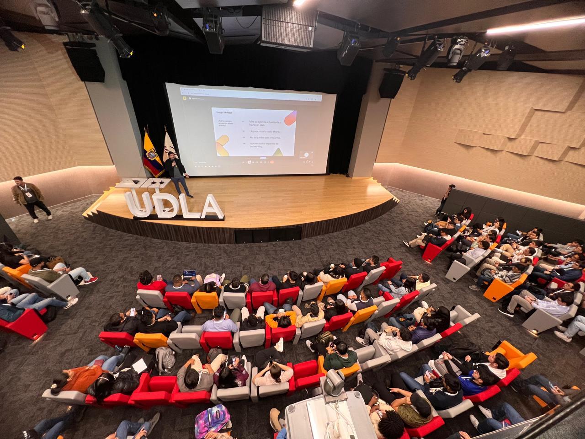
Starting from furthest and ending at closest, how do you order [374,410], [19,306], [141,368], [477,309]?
[477,309] > [19,306] > [141,368] > [374,410]

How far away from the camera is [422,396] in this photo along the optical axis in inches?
104

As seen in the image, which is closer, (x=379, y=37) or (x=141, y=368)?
(x=141, y=368)

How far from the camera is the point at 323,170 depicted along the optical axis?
8.95 metres

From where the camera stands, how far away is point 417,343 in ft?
11.5

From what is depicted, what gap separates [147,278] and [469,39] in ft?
26.9

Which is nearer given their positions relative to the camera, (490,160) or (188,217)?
(188,217)

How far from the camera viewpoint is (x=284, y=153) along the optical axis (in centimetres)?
805

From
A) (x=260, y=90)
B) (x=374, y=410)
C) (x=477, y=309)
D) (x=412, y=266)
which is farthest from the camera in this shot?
(x=260, y=90)

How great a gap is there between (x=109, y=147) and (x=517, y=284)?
11024 millimetres

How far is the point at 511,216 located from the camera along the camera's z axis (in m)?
7.24

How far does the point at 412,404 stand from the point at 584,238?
805 cm

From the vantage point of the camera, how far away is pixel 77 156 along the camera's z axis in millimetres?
7172

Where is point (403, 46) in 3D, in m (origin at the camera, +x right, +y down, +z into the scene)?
(2.86, -4.45, 5.67)

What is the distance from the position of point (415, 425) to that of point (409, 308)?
2.49 metres

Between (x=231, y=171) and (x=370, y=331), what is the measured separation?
6625 mm

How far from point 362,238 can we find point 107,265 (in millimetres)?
6571

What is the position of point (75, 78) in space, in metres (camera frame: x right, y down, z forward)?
(-6.21, -4.03, 6.28)

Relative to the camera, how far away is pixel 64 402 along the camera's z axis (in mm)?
2547

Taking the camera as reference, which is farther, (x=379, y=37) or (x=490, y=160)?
(x=490, y=160)

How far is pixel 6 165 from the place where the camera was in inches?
239

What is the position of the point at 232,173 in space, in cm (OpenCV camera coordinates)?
(-218, -169, 798)

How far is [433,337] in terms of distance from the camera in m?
3.34
